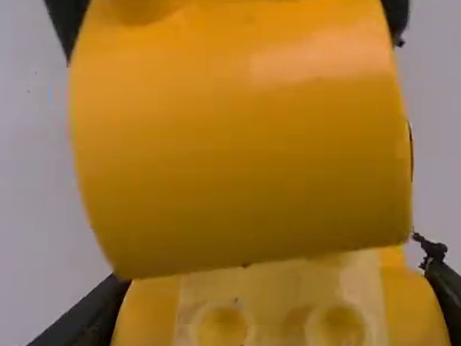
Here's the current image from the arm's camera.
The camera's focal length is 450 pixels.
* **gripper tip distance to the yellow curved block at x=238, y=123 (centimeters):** 6
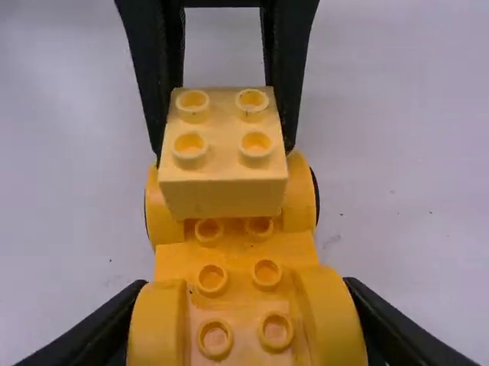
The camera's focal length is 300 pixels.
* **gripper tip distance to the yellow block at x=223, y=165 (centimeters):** 4
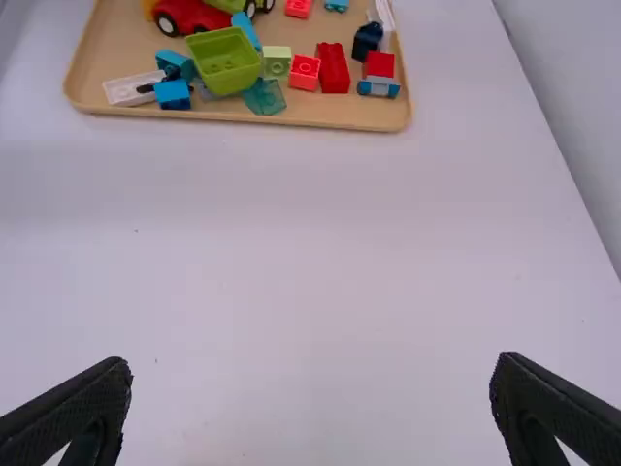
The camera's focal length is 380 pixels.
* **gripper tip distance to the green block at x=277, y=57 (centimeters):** 40
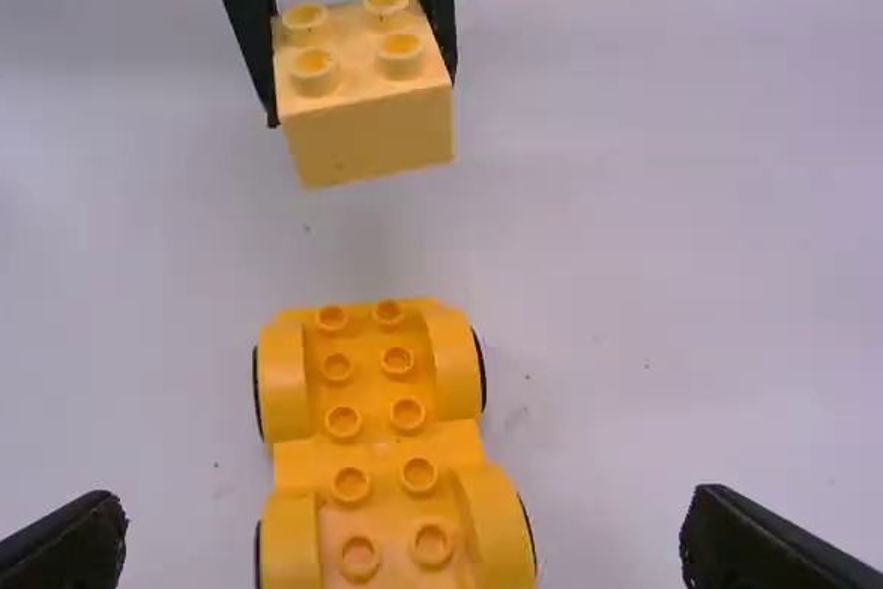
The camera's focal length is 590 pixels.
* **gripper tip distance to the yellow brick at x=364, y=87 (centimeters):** 8
